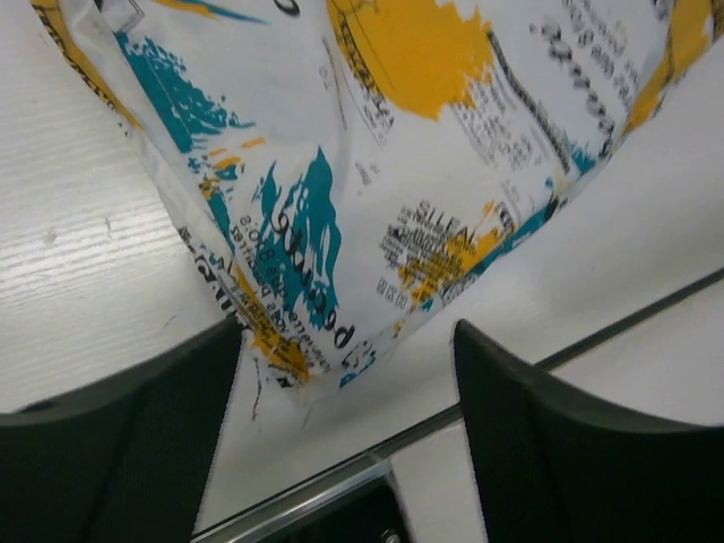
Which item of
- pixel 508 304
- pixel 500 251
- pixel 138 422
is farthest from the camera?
pixel 508 304

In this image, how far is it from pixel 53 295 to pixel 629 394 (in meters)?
0.429

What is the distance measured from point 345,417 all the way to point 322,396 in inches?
0.89

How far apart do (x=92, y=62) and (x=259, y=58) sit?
0.085m

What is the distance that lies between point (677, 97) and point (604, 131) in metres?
0.159

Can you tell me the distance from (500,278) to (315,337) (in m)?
0.155

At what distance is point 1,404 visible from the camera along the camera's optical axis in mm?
231

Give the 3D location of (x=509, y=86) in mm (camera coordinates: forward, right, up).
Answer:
(279, 93, 120)

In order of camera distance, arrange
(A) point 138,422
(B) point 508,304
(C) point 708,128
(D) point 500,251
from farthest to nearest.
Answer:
(C) point 708,128 → (B) point 508,304 → (D) point 500,251 → (A) point 138,422

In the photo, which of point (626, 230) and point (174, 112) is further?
point (626, 230)

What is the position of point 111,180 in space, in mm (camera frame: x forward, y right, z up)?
(242, -138, 52)

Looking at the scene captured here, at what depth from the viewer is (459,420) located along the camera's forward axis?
0.323 meters

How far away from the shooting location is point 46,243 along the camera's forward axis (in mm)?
234

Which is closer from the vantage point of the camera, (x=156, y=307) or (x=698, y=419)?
(x=156, y=307)

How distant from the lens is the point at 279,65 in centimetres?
23.9

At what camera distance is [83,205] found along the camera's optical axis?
0.238 m

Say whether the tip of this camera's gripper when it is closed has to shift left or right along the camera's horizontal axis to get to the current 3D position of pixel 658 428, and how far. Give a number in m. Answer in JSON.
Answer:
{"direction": "right", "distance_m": 0.047}

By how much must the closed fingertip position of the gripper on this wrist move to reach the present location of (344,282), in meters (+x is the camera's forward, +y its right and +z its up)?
(0.110, -0.004, 0.013)

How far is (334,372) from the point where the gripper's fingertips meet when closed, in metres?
0.139

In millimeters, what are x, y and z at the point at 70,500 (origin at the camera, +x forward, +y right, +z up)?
(65, -43, -33)

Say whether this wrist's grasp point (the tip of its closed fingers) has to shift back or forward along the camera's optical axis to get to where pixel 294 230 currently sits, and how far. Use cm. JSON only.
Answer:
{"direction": "forward", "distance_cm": 9.9}

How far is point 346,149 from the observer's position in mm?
262

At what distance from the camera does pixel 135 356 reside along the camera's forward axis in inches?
9.90

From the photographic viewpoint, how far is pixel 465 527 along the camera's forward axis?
32.8cm

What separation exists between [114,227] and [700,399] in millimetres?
502

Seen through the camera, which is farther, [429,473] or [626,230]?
[626,230]

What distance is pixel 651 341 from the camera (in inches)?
15.10
